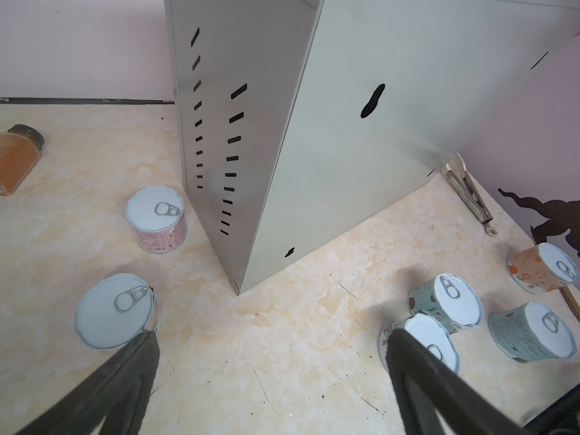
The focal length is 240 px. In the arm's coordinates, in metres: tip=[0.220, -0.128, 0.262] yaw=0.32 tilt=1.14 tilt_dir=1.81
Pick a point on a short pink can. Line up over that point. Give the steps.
Short pink can: at (156, 206)
Where the gripper would land: (229, 392)
Offset right in the image ~ -0.126 m
Offset up in the image ~ 0.196 m
Image right, in the arm's axes = (cos(yaw), sin(yaw)) = (cos(0.32), sin(0.32)) = (0.949, 0.315)
Image up, in the arm's axes = (-sin(yaw), cos(yaw)) = (-0.315, 0.949)
Move = offset right * image right + offset up * image up = -0.126 * (0.949, 0.315) + 0.196 * (-0.315, 0.949) = (-0.181, 0.146) m
Goal = tip + move = (0.220, -0.128) + (-0.181, 0.146) = (0.039, 0.018) m
Length of the move = sqrt((-0.181)**2 + 0.146**2) = 0.233 m
Already lined up (within 0.02 m)? 0.233 >= 0.02, so no
